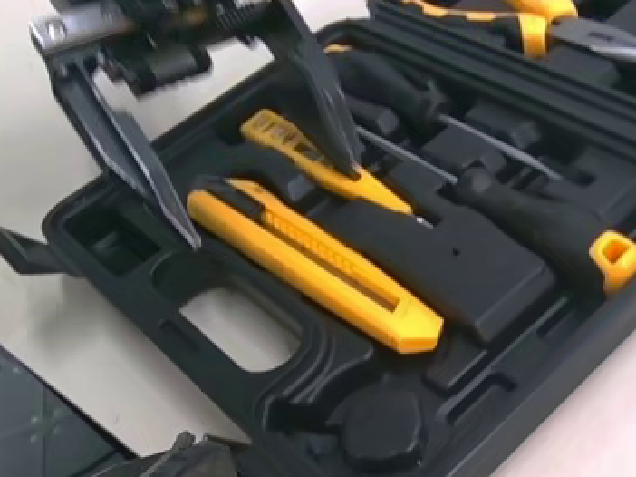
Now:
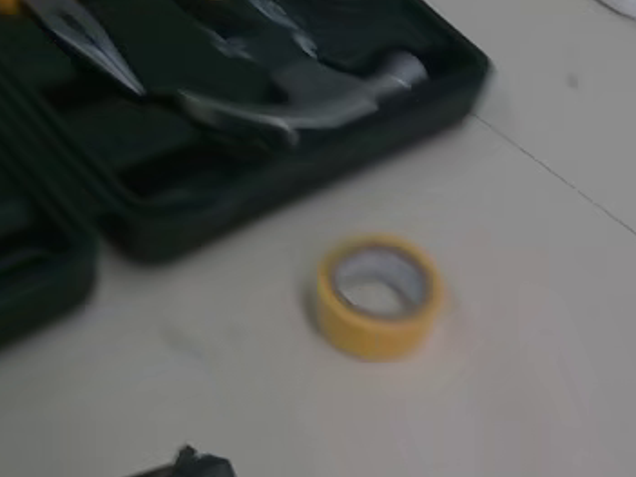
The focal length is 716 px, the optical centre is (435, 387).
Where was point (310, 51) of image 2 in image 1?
out of view
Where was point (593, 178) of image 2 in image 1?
out of view
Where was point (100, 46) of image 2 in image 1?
[634, 45]
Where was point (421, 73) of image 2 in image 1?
out of view
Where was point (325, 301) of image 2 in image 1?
out of view
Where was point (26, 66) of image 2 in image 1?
[587, 79]
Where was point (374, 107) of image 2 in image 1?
out of view
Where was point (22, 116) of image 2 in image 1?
[610, 113]
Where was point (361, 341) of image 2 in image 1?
out of view
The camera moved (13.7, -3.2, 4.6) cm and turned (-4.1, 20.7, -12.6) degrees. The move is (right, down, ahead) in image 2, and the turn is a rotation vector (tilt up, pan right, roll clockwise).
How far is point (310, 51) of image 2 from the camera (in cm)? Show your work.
In image 1: out of view, so can't triangulate
Depth by eye ~ 31.0 cm
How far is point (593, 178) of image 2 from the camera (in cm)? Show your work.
In image 1: out of view, so can't triangulate
Depth by eye ~ 36.3 cm
